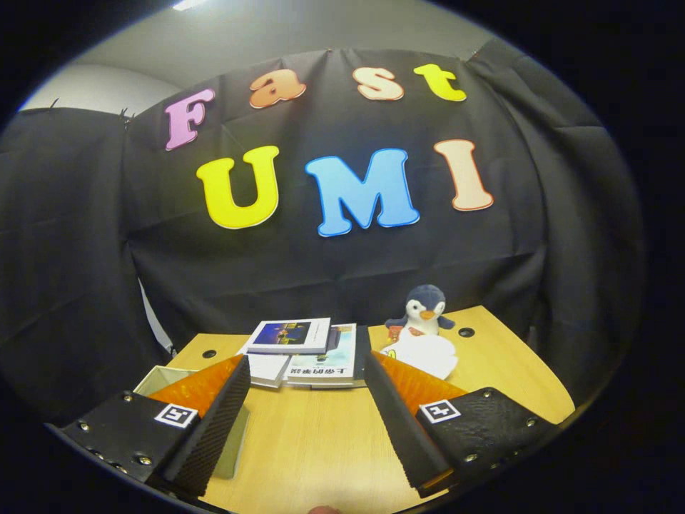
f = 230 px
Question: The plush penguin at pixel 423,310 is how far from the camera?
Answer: 514 millimetres

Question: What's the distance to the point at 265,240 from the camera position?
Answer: 779 millimetres

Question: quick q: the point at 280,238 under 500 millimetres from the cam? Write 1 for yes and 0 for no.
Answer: 0

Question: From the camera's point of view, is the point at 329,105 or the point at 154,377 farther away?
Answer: the point at 329,105

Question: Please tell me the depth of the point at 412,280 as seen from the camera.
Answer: 784 millimetres

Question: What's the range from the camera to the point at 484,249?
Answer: 730 millimetres

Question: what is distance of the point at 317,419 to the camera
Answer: 370 millimetres

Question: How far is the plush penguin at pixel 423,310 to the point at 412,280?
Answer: 279 millimetres

